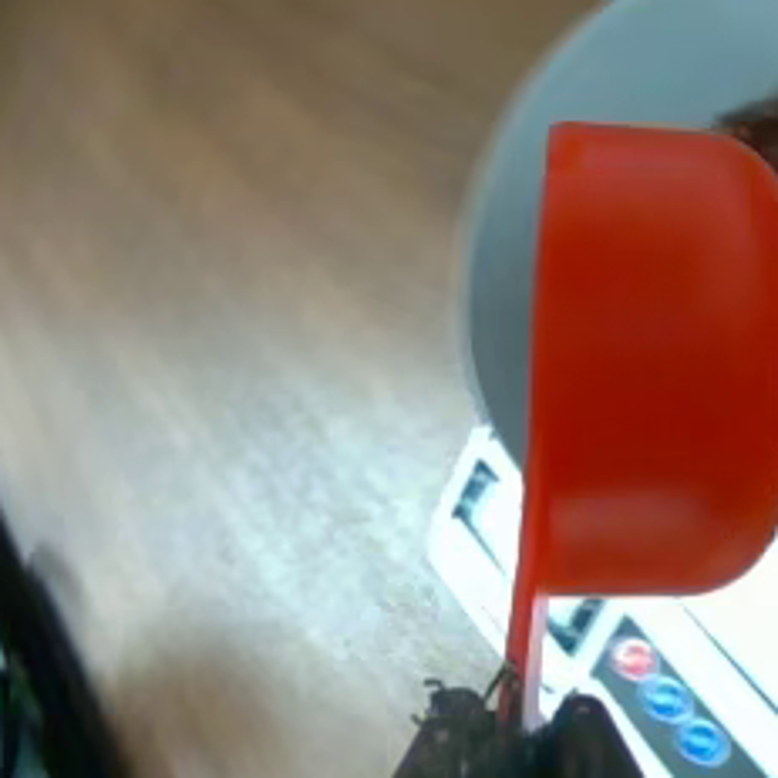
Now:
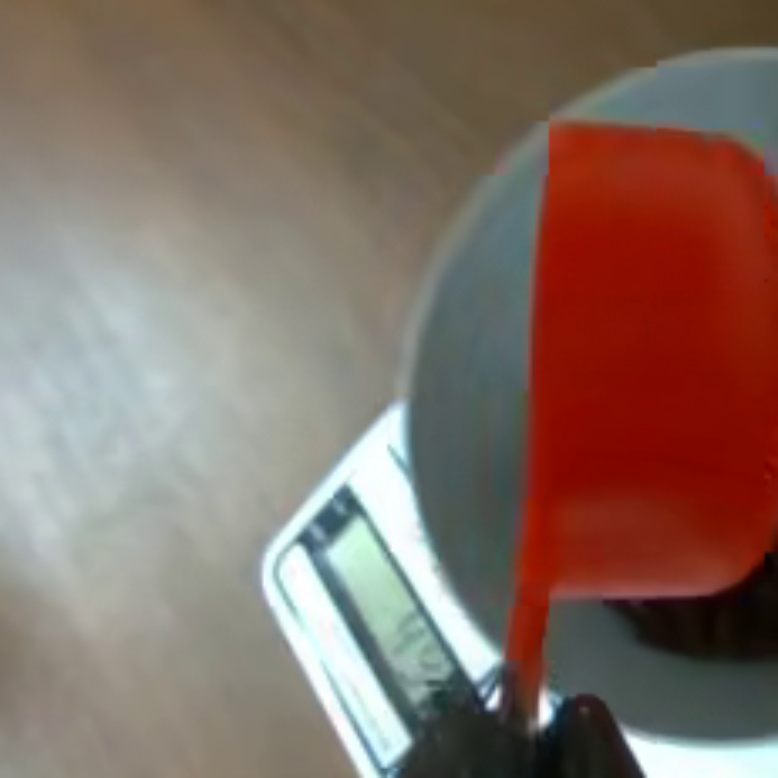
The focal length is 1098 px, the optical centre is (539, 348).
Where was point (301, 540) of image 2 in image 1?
[456, 514]
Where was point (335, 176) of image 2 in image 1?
[440, 217]
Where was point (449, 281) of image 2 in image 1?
[478, 234]
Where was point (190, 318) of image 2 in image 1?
[353, 366]
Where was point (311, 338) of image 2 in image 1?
[444, 354]
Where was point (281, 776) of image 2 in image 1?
hidden
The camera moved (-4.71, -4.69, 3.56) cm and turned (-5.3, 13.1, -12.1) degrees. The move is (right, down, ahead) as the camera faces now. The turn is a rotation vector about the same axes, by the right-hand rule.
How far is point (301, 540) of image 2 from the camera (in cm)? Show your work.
In image 1: (456, 514)
Lens distortion: small
With the camera's turn undone = (456, 514) rotated by (5.3, -13.1, 12.1) degrees = (174, 368)
Shift in y = 368 - 540 = -172 px
Pixels from centre = 368 - 348 = 20 px
Depth = (focal length * move down - pixels from centre * move ahead) / shift = (1098 * (-4.69) - 20 * 3.56) / (-172) = (-5149.62 - 71.2) / (-172) = -5220.82 / (-172) = 30.4 cm
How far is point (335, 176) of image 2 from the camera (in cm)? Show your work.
In image 1: (440, 217)
Lens distortion: small
With the camera's turn undone = (440, 217) rotated by (5.3, -13.1, 12.1) degrees = (218, 58)
Shift in y = 58 - 176 = -118 px
Pixels from centre = 58 - 348 = -290 px
Depth = (focal length * move down - pixels from centre * move ahead) / shift = (1098 * (-4.69) - (-290) * 3.56) / (-118) = (-5149.62 - (-1032.4)) / (-118) = -4117.22 / (-118) = 34.9 cm
